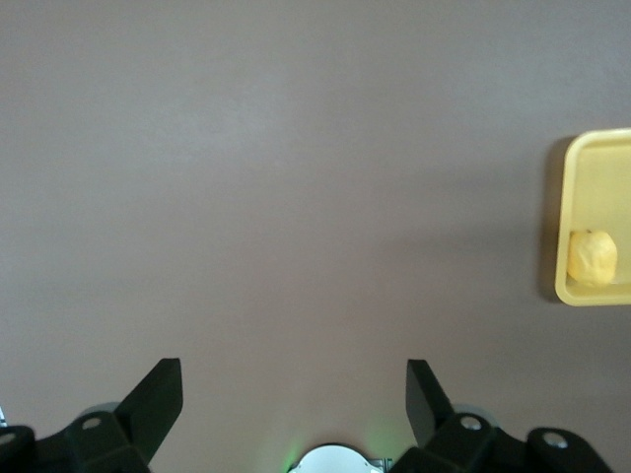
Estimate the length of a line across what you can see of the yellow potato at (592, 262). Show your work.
Real size ≈ 8.2 cm
Endpoints: (592, 232), (592, 286)
Size in pixels = 286 − 232 = 54 px
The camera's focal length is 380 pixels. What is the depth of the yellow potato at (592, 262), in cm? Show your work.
Depth = focal length × real size ÷ size in pixels = 380 × 8.2 ÷ 54 = 57.7 cm
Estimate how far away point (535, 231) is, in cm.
59.1
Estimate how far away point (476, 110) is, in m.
0.558
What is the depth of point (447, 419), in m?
0.111
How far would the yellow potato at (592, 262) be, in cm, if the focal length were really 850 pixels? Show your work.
Depth = focal length × real size ÷ size in pixels = 850 × 8.2 ÷ 54 = 129.1 cm
